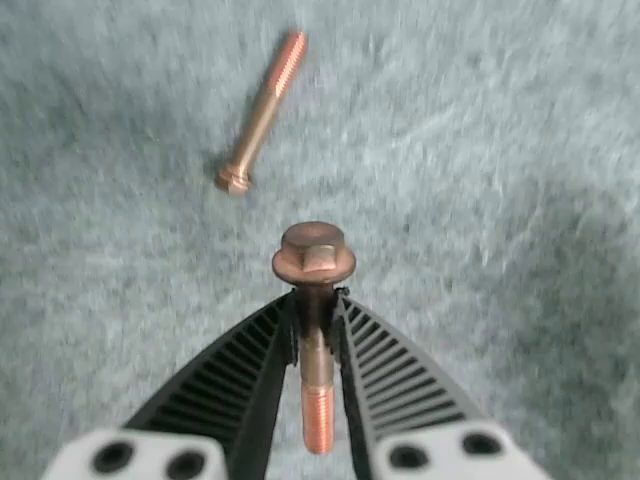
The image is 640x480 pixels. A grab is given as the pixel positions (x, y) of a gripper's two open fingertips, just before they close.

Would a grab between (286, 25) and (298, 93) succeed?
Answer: No

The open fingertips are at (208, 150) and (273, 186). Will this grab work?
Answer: Yes

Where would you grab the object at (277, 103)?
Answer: [[220, 202], [315, 24]]

